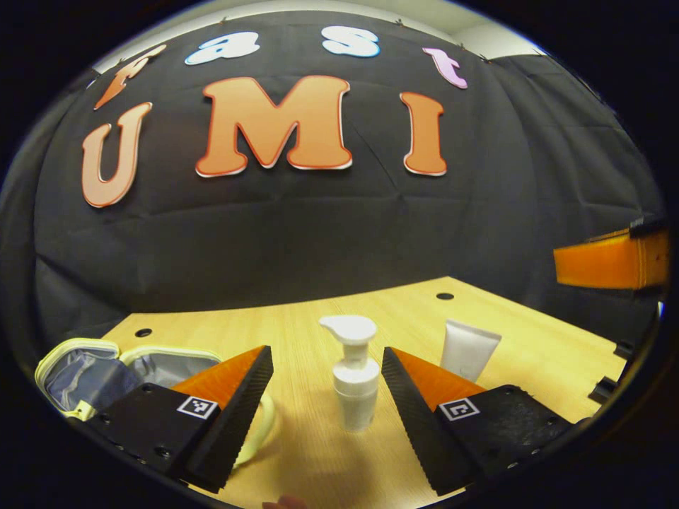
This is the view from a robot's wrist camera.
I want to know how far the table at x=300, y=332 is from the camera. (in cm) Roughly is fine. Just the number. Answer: 48
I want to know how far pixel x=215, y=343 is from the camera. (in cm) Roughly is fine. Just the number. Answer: 42
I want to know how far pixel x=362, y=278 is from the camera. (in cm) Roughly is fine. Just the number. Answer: 67
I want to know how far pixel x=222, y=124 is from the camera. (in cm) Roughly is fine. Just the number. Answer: 41
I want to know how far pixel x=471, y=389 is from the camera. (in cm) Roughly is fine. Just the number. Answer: 8
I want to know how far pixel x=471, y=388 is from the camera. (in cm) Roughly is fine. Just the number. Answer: 8
